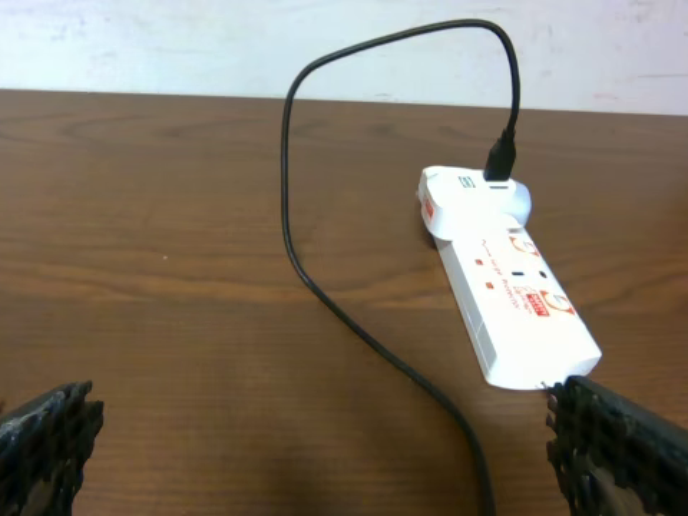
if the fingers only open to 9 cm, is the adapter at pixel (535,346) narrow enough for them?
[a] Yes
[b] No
[a]
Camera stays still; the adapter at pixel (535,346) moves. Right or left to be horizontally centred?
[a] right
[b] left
[b]
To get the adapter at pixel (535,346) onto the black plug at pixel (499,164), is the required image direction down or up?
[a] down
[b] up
[b]
